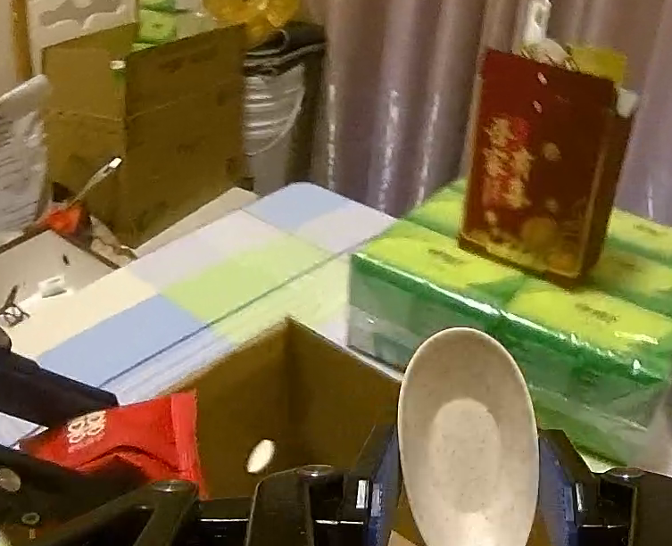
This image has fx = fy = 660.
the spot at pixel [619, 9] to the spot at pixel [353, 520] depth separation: 1.08 m
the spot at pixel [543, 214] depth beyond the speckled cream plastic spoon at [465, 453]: 0.34 m
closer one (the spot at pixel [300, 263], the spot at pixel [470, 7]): the spot at pixel [300, 263]
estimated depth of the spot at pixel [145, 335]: 0.58 m
